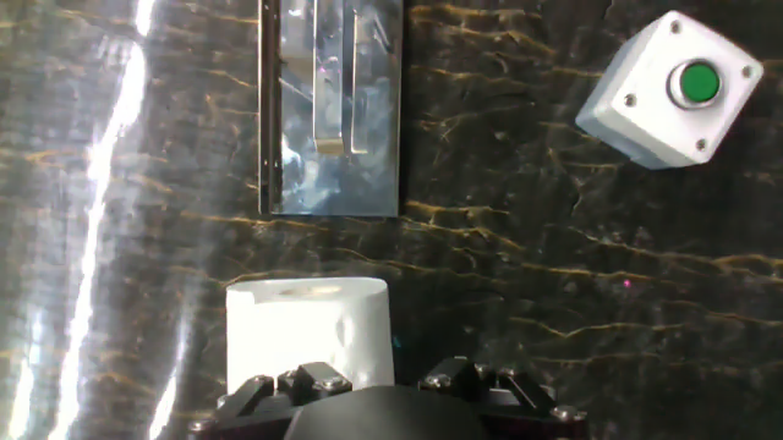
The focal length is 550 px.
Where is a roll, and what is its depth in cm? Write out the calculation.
Location: (311, 319)
Edge pixels: (228, 337), (389, 332)
Span in the image = sqrt((389 - 228)**2 + (337 - 332)**2) = 161 px
Actual span ~ 9.9 cm
Depth = focal length * actual span / span in the image = 550 * 9.9 / 161 = 33.8 cm
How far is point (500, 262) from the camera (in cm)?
40.8
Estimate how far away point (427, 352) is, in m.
0.412
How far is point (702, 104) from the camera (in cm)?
31.9
